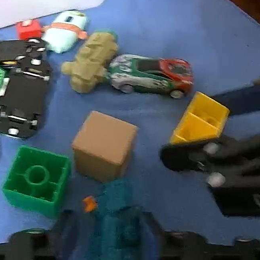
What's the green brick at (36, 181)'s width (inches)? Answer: 1.3 in.
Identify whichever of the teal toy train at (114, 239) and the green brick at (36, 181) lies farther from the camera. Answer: The green brick.
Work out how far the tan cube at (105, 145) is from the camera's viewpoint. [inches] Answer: 6.3 in.
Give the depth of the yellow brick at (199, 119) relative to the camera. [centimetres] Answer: 17.4 cm.
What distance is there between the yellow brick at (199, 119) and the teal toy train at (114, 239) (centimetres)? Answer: 9.0 cm.
